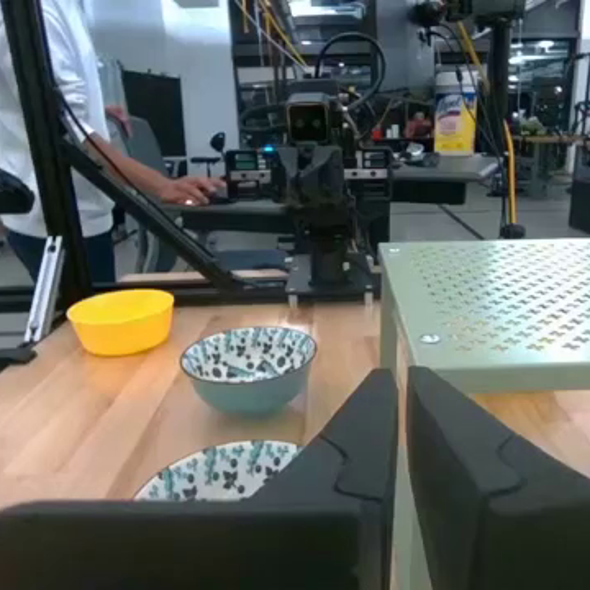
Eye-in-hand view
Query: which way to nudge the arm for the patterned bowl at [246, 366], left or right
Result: I'm going with left.
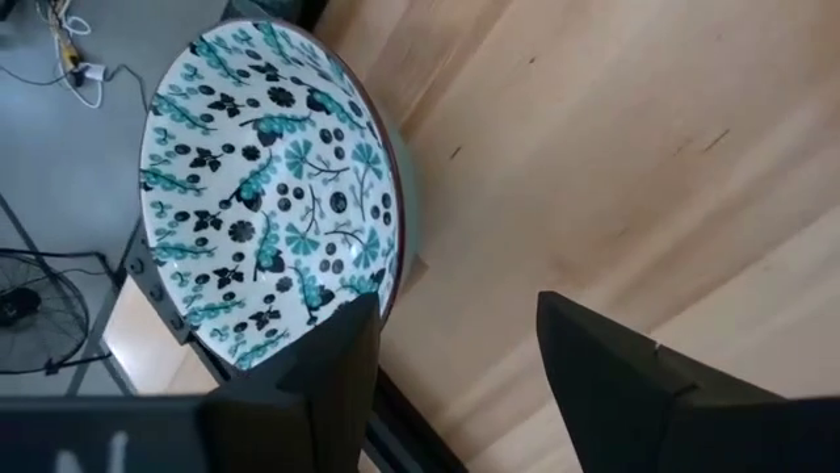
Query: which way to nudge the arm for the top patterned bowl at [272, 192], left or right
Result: I'm going with left.
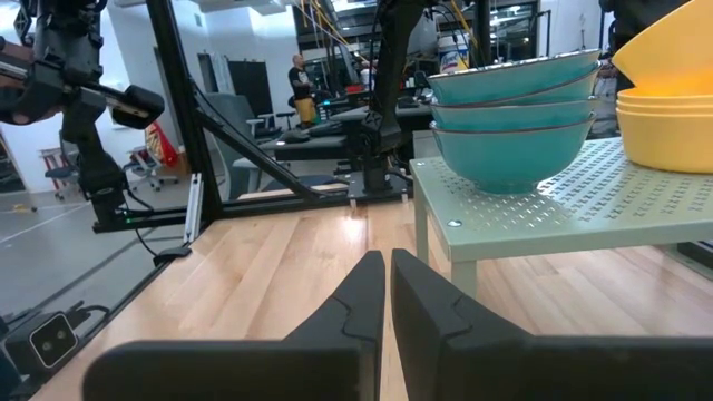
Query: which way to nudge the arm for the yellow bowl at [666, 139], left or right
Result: I'm going with right.
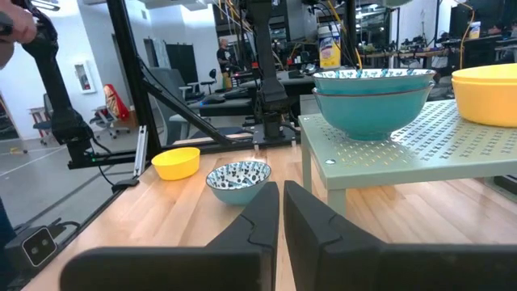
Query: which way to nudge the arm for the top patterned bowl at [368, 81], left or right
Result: I'm going with right.
